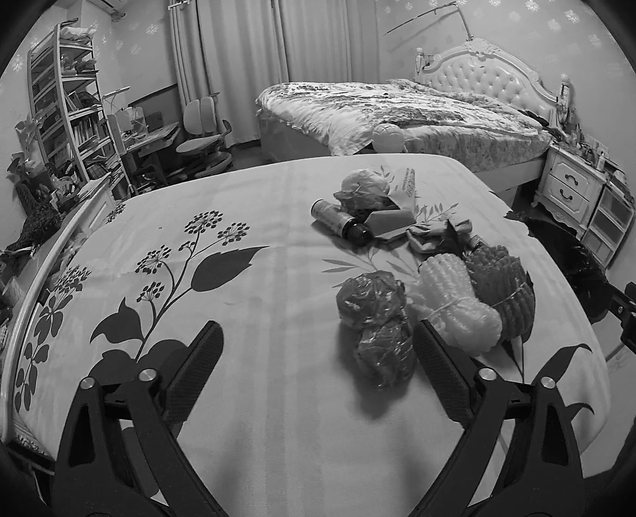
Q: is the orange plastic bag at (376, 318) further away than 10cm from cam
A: Yep
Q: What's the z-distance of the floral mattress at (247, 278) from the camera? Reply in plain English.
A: The z-distance from the camera to the floral mattress at (247, 278) is 22.1cm.
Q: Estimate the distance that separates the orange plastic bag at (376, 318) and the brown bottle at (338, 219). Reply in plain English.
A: The distance separating the orange plastic bag at (376, 318) and the brown bottle at (338, 219) is roughly 13.0cm.
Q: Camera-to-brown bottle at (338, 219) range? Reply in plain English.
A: The picture puts the brown bottle at (338, 219) at a depth of 24.3cm.
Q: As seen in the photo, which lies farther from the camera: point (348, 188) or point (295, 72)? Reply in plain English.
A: Between point (348, 188) and point (295, 72), the greater distance from the camera belongs to point (295, 72).
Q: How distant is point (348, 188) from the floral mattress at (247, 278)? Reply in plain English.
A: The direct distance between the floral mattress at (247, 278) and point (348, 188) works out to 16.4cm.
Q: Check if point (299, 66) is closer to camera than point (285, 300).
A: Nope
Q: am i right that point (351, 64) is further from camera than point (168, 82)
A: Yep
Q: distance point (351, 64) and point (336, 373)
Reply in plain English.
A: In the real scene, point (351, 64) and point (336, 373) are separated by 344.6cm, point to point.
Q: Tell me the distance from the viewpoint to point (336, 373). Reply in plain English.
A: Along the camera's viewing axis, point (336, 373) is 15.1cm out.
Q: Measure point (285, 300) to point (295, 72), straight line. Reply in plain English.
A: The straight-line distance between point (285, 300) and point (295, 72) is 303.5cm.
